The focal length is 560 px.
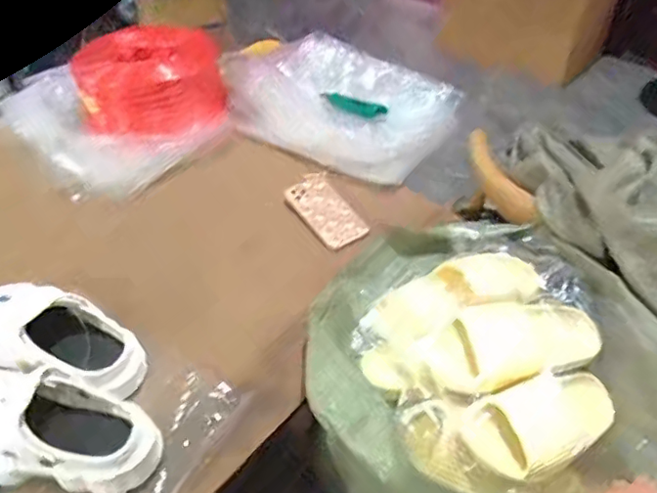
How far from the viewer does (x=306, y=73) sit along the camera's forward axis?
1163 mm

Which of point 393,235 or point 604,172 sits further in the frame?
point 393,235

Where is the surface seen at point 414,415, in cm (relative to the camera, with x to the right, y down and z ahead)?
(9.8, 19.4, 64.2)

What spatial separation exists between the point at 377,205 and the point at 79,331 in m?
0.498

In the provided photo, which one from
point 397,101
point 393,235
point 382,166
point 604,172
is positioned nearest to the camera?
point 604,172

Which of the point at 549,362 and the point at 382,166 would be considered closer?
the point at 549,362

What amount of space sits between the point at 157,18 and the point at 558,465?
2.143 metres

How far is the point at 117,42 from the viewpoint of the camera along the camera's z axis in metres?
1.081

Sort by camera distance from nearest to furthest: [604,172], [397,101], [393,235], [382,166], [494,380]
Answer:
1. [494,380]
2. [604,172]
3. [393,235]
4. [382,166]
5. [397,101]

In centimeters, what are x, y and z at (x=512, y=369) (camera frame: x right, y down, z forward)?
(22.5, 15.0, 68.2)

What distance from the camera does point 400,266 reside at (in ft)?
2.830

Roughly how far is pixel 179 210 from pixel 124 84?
0.277 metres

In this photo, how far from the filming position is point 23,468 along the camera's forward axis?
0.614 metres

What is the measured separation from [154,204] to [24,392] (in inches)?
16.49

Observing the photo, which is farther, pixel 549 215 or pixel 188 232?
pixel 188 232

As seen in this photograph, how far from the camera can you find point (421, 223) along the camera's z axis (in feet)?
3.044

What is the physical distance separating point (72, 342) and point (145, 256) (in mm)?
285

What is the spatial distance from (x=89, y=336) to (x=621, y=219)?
2.254 ft

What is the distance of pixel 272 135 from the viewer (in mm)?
1071

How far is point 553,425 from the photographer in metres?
0.695

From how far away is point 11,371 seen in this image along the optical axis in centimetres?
68.4

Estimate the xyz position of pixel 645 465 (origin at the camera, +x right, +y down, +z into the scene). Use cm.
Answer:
(36.1, 24.9, 63.6)

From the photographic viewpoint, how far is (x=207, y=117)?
1089mm
